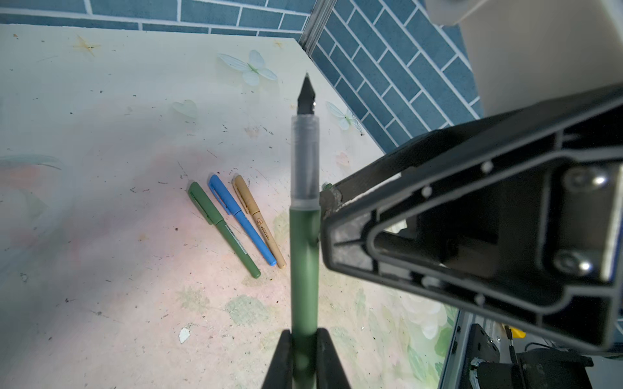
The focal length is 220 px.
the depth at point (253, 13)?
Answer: I'd say 44.4 cm.
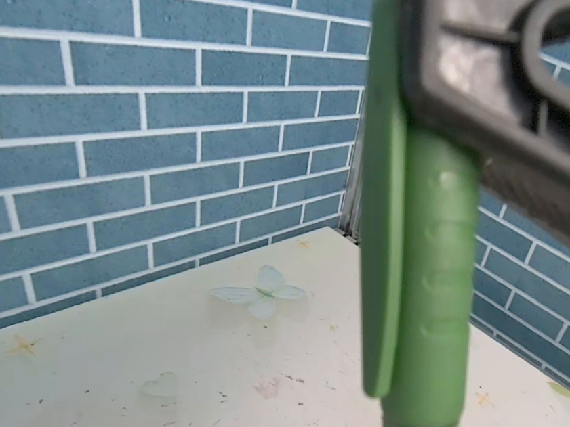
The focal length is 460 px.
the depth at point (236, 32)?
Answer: I'd say 56.2 cm.
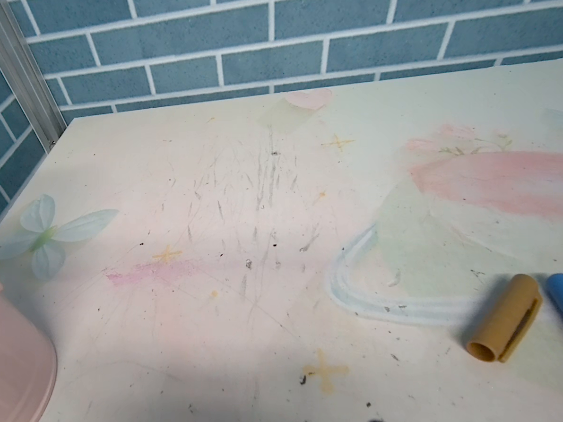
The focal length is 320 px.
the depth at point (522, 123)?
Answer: I'd say 35.0 cm.
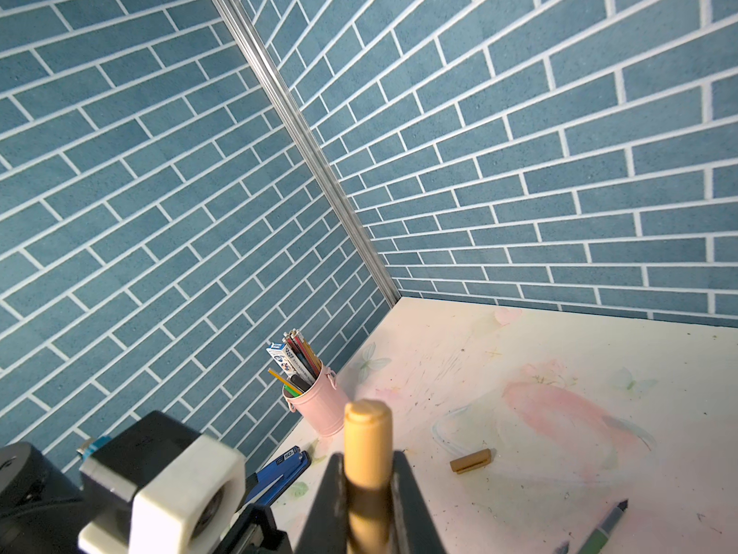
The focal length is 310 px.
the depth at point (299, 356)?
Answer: I'd say 58.6 cm.
